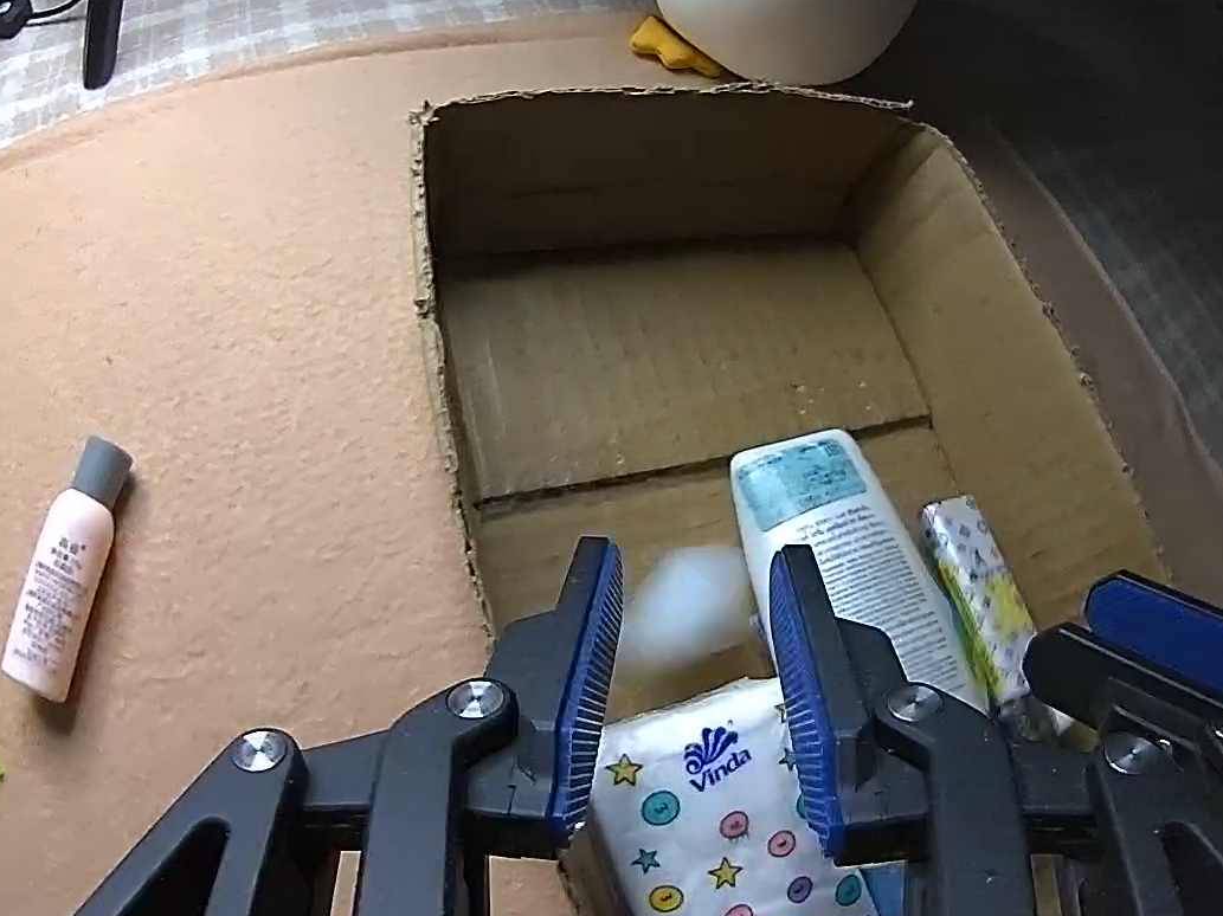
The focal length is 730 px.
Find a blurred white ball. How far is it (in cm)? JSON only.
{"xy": [692, 608], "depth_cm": 19.0}
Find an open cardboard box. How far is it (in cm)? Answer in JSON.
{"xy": [643, 179], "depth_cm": 21.9}
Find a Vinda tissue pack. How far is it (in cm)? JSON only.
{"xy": [726, 852], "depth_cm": 13.1}
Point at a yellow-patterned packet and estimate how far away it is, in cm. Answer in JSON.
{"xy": [983, 592], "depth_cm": 20.2}
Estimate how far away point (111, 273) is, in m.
0.183
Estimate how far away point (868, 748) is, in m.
0.074
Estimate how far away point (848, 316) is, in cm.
25.5
